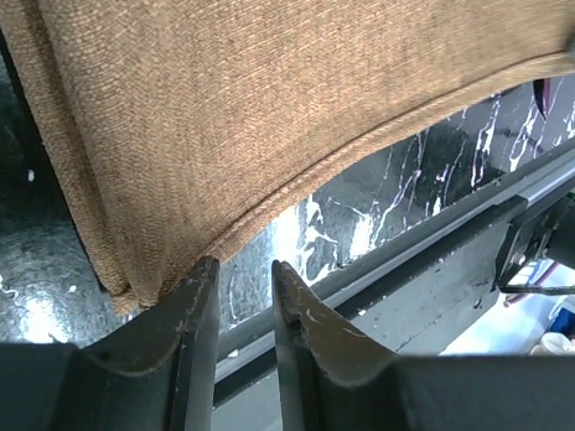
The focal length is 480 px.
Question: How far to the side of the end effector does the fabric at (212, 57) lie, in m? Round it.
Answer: Just about 0.01 metres to the left.

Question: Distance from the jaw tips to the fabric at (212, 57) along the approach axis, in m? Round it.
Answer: The fabric at (212, 57): 0.04 metres.

